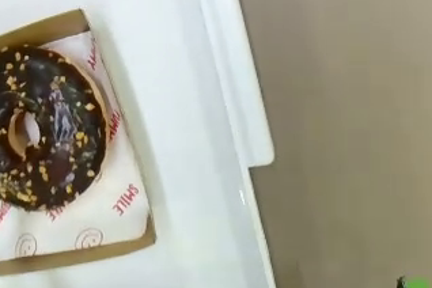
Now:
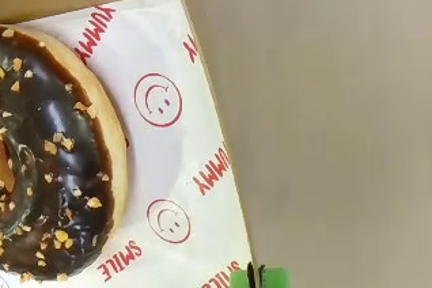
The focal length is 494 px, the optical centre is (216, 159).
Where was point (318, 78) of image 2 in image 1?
out of view
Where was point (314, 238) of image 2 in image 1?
out of view
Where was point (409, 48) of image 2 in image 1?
out of view
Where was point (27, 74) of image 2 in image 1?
moved
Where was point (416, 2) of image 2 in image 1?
out of view
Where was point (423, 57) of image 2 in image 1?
out of view
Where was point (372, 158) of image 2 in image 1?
out of view
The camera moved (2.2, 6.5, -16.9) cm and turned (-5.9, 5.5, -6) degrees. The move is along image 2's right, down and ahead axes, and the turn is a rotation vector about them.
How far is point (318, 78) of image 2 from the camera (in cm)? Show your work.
Same point in image 1: out of view, so can't triangulate
Depth ≈ 45.0 cm
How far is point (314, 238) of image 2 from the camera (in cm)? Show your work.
Same point in image 1: out of view, so can't triangulate
Depth ≈ 51.4 cm
